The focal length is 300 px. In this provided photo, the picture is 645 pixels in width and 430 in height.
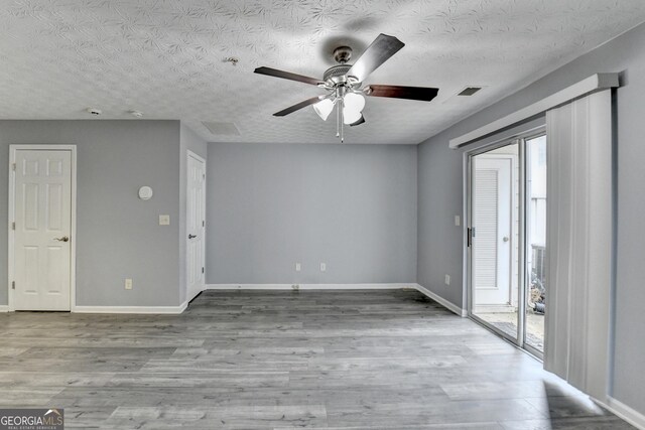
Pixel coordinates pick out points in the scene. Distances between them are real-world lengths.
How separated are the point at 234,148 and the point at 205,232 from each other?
56.1 inches

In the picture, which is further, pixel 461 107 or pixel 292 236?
pixel 292 236

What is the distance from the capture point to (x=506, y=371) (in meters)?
2.44

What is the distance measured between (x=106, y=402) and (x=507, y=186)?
173 inches

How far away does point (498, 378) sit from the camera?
233 centimetres

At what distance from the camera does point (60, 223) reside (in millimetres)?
3736

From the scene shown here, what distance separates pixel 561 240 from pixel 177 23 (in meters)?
2.91

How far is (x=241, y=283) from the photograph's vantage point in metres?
4.91

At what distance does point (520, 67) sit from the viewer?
2369 mm

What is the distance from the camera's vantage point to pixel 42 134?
3732mm

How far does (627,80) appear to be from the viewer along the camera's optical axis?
73.3 inches

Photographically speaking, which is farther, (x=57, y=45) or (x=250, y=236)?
(x=250, y=236)

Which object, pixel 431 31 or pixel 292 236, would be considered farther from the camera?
pixel 292 236

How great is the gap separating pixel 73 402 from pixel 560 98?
3910 millimetres

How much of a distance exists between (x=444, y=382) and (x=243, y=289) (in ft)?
11.2

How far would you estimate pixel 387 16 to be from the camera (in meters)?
1.74

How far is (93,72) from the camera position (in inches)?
95.8

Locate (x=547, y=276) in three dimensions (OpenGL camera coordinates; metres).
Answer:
(1.71, -0.47, -2.29)

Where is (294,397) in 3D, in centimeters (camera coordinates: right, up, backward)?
(-19, -125, -208)

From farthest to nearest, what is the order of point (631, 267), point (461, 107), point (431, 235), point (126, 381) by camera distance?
point (431, 235) > point (461, 107) > point (126, 381) > point (631, 267)

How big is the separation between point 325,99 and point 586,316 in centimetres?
228

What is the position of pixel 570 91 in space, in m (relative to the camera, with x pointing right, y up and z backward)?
(1.68, 0.84, -2.05)

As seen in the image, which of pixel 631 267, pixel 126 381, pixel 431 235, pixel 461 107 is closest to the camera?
pixel 631 267
